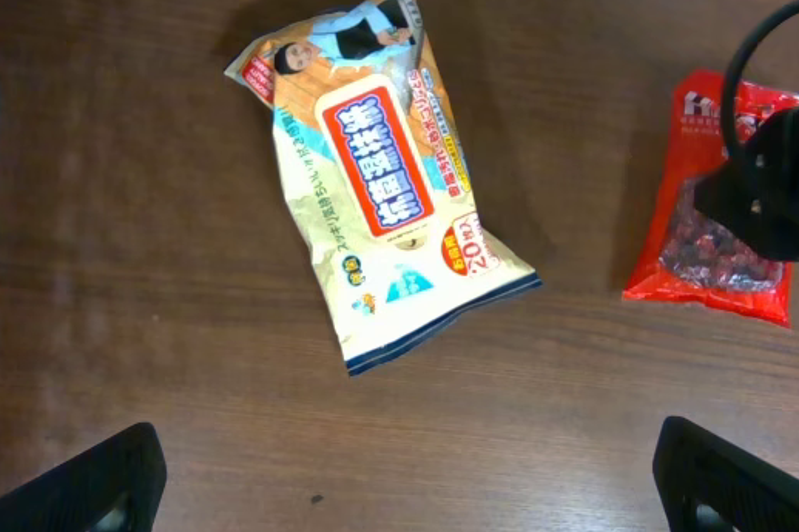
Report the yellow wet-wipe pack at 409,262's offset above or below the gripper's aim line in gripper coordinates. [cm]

Move the gripper 6.4 centimeters down.

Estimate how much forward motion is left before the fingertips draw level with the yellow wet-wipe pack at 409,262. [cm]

That'd be 21.9 centimeters.

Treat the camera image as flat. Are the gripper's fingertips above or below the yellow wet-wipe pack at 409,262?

The gripper's fingertips appear below the yellow wet-wipe pack at 409,262 in the camera image.

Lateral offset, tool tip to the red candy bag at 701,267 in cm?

That's 18.4 centimeters right.

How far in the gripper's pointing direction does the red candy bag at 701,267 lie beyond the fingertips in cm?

About 21.6 centimeters, forward only.

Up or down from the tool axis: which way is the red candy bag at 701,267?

Go down.

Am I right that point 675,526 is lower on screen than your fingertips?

Yes.

